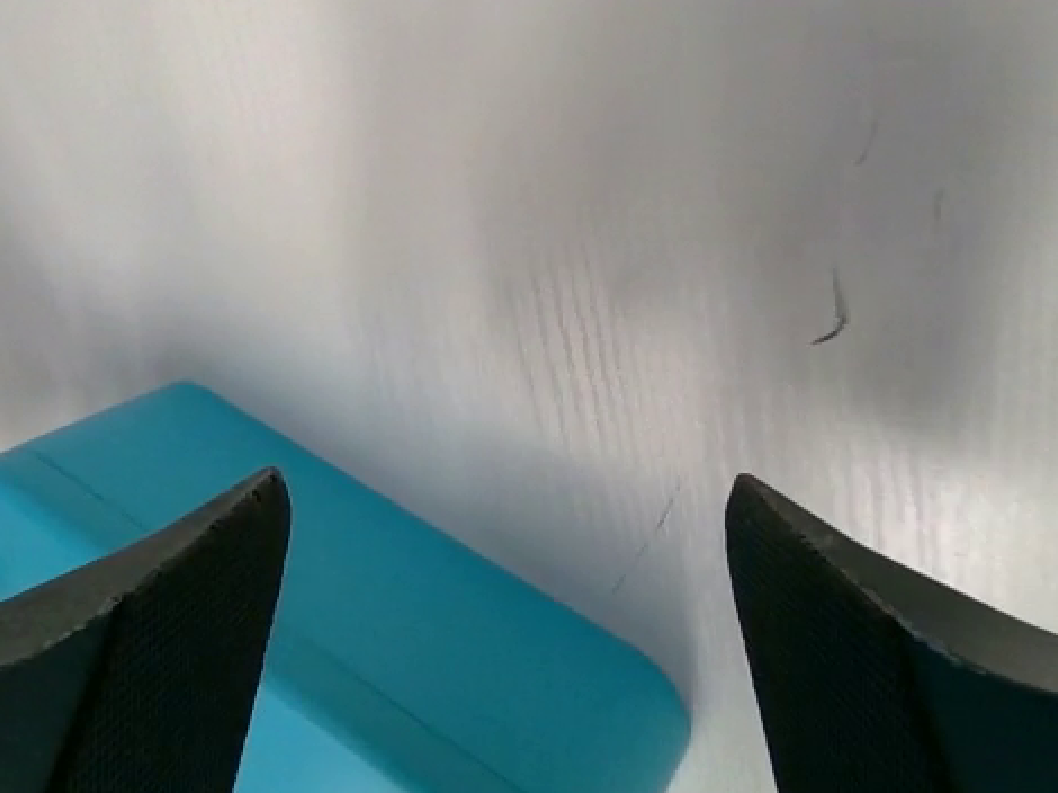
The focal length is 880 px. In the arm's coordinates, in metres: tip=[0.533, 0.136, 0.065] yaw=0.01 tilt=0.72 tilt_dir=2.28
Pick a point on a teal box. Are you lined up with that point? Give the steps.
Teal box: pixel (460, 758)
Spot straight below the gripper: (617, 405)
Offset right in the image ≈ -0.008 m
Offset up in the image ≈ -0.058 m
Image right, in the arm's axes = (cos(yaw), sin(yaw)) = (cos(0.01), sin(0.01)) = (1.000, 0.010)
Image up, in the arm's axes = (-sin(yaw), cos(yaw)) = (-0.010, 1.000)
Move = offset right * image right + offset up * image up = -0.008 * (1.000, 0.010) + (-0.058) * (-0.010, 1.000) = (-0.007, -0.058) m
Goal = tip + move = (0.533, 0.136) + (-0.007, -0.058) = (0.526, 0.078) m
Length of the move = sqrt((-0.007)^2 + (-0.058)^2) = 0.058 m
Lined up (within 0.02 m)? 0.058 >= 0.02, so no
